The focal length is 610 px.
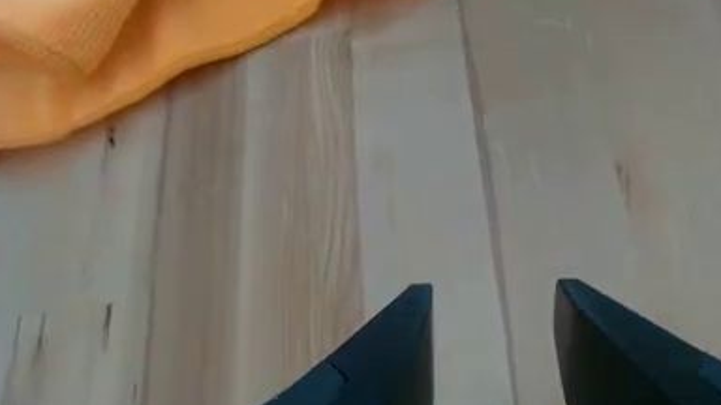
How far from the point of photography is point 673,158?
187 millimetres

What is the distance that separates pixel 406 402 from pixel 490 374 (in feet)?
0.375

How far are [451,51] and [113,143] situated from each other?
0.460 feet

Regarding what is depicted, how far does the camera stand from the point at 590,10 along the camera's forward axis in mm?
217

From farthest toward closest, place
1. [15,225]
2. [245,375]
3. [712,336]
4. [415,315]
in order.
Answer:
[15,225] → [245,375] → [712,336] → [415,315]

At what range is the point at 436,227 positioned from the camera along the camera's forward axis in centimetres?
20.2

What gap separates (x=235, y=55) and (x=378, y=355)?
205 millimetres

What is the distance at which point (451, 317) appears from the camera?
189 millimetres

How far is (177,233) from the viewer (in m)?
0.231

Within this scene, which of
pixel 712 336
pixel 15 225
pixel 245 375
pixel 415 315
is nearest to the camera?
pixel 415 315

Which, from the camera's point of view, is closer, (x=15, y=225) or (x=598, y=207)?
(x=598, y=207)

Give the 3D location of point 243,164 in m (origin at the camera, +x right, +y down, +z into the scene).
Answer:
(-0.043, -0.014, 0.235)

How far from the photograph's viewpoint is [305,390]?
2.65 inches

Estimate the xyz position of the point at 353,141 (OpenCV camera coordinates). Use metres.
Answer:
(-0.002, -0.022, 0.225)

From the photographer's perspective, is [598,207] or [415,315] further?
[598,207]

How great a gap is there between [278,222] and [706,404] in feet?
0.572

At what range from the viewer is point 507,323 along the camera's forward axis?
0.182 metres

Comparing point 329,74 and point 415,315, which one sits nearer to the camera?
point 415,315

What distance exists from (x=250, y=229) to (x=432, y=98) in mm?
81

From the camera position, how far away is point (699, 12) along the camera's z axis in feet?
0.670

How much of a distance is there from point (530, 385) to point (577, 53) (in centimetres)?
11.8

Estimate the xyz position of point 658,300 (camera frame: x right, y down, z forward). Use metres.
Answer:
(0.089, 0.029, 0.171)

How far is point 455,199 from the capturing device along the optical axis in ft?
0.668
